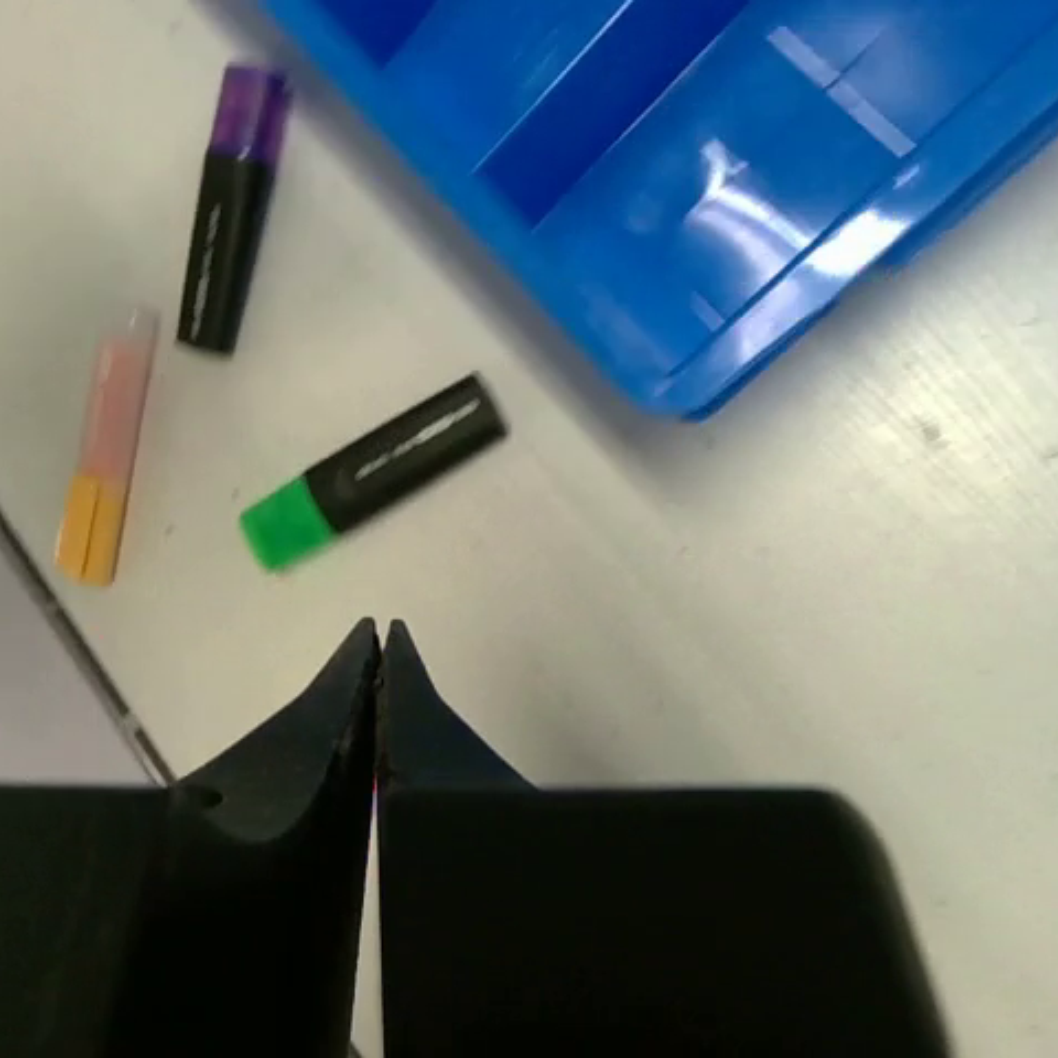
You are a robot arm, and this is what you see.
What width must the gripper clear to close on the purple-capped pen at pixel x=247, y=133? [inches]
1.0 inches.
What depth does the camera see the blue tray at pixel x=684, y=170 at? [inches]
10.5 inches.
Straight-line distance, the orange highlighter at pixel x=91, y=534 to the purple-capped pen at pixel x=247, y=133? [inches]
6.6 inches.
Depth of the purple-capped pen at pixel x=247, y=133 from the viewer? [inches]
12.4 inches.
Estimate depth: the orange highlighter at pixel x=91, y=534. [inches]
13.8 inches.
